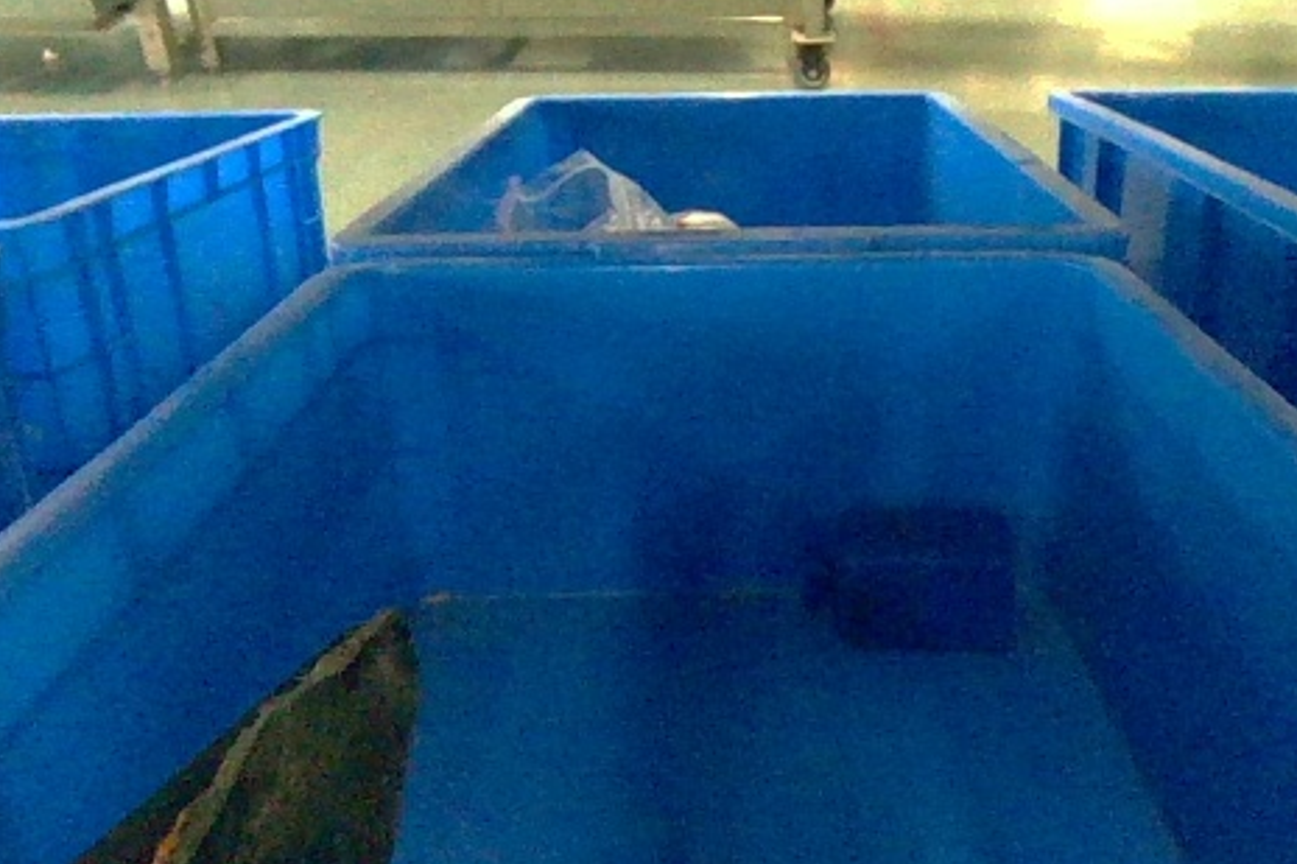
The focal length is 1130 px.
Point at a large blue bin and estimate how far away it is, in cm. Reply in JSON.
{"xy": [800, 205], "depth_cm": 92.5}
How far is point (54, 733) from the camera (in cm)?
24.6
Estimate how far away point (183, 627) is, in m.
0.301
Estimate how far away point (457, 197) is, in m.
0.645
